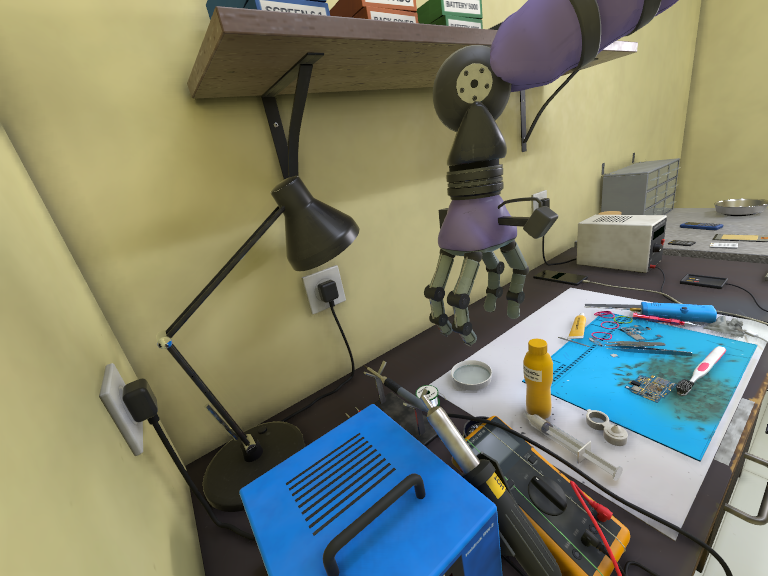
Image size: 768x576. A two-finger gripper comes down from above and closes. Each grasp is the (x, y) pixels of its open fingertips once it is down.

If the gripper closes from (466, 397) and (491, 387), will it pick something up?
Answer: No

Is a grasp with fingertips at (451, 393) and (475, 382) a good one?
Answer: Yes

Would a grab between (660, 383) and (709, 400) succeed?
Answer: Yes

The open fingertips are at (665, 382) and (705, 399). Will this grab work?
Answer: Yes

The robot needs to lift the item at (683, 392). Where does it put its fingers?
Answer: [[669, 385], [698, 397]]

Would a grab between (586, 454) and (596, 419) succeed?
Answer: No

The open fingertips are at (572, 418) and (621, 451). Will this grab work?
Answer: No

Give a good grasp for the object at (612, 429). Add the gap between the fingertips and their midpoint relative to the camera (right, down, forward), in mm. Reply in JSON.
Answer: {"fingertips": [[581, 413], [631, 444]], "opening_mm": 77, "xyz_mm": [342, 216, 507]}

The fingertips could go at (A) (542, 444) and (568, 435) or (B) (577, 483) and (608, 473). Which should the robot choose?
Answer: A

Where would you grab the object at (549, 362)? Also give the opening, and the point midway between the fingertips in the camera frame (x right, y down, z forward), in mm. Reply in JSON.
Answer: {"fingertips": [[519, 350], [555, 374]], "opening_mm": 76, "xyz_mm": [242, 117, 521]}

